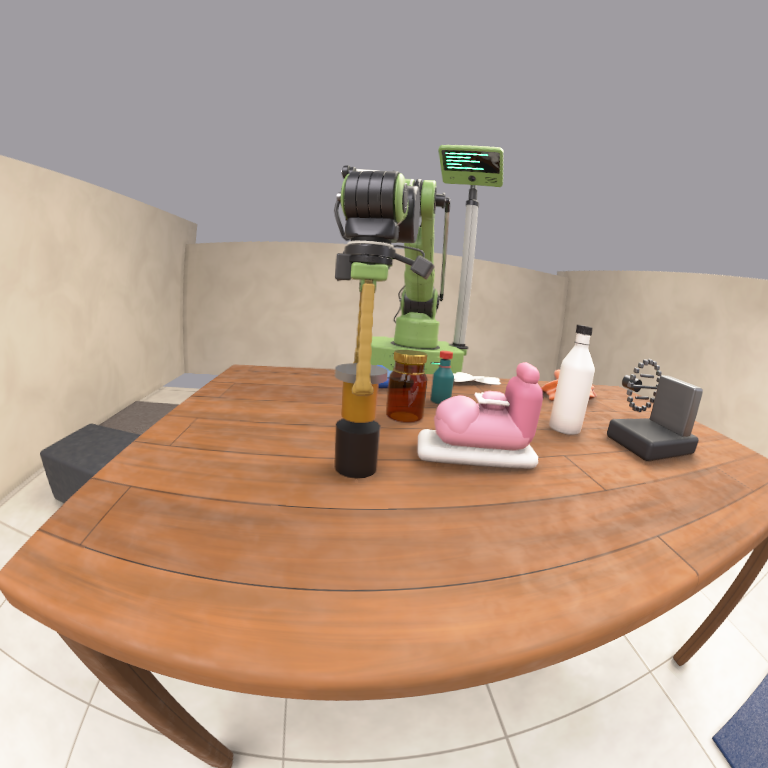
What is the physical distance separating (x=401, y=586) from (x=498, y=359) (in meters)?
4.156

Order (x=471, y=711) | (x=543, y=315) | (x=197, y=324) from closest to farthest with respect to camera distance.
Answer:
(x=471, y=711)
(x=197, y=324)
(x=543, y=315)

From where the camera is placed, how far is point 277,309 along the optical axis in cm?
368.4

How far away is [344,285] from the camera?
3.702 meters

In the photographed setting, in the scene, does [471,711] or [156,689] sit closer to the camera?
[156,689]

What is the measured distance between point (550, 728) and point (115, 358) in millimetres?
3499

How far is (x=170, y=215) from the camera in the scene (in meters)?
2.815

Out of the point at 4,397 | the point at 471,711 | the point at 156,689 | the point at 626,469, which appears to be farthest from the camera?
the point at 4,397

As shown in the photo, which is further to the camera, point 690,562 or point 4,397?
point 4,397

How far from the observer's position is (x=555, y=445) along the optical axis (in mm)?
658

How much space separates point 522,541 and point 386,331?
3630 mm

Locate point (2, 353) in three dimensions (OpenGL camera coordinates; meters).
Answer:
(-2.143, 0.171, -1.004)

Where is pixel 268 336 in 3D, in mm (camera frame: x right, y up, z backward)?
(-1347, 554, -3755)

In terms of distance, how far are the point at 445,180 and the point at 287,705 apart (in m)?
1.956

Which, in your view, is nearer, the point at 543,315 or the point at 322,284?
the point at 322,284

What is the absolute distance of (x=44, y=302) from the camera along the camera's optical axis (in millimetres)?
1326

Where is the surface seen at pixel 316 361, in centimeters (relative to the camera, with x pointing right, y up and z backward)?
(-79.2, 26.4, -390.2)

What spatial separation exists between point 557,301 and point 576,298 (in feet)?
0.928

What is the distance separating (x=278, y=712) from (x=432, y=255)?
1487 mm

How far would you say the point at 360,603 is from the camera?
270mm

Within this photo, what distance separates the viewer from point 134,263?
2354 millimetres

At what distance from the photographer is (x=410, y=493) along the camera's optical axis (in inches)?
18.38

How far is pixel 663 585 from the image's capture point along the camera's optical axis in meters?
0.252
